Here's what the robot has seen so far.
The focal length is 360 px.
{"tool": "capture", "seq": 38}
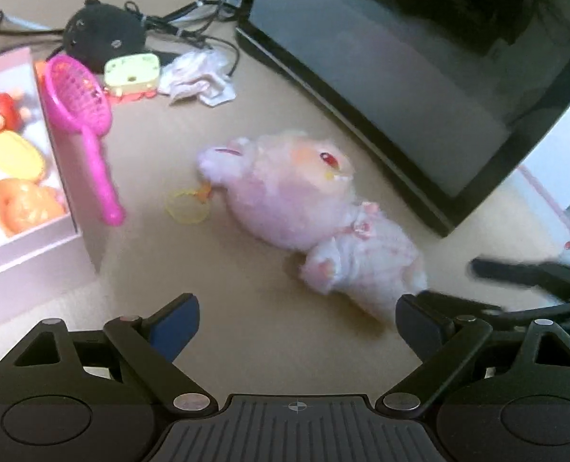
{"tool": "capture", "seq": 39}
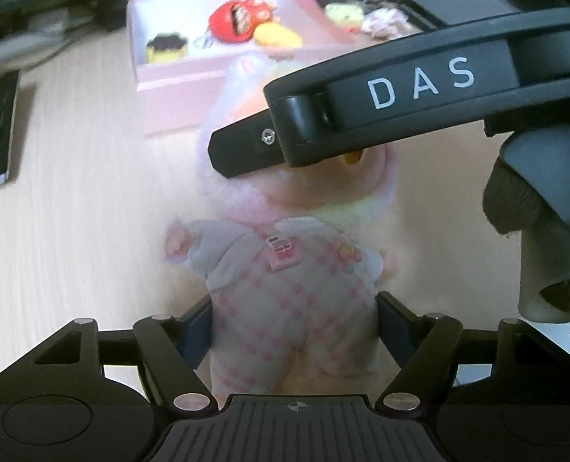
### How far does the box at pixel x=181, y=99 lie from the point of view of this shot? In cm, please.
25.7 cm

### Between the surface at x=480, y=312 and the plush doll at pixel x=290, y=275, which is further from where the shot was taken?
The surface at x=480, y=312

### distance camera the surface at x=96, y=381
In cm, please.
6.4 cm

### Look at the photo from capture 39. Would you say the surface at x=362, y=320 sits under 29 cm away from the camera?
Yes

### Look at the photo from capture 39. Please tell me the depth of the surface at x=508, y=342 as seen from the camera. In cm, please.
7.7 cm

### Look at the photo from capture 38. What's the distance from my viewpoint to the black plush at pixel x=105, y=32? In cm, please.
26.4 cm

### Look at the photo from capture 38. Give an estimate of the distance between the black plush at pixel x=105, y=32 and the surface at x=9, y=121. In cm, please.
12.4 cm

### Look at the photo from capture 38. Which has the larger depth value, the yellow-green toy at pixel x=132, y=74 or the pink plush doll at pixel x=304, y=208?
The yellow-green toy

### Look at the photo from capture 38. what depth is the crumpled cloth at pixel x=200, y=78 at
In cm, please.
29.5 cm

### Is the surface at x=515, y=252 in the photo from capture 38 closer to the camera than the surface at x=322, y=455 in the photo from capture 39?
No

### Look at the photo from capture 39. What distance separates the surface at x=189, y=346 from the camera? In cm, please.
10.9 cm

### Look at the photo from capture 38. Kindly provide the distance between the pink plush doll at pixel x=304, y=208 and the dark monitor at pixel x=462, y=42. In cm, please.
18.4 cm

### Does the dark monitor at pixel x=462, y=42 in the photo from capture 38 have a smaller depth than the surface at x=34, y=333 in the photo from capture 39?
No

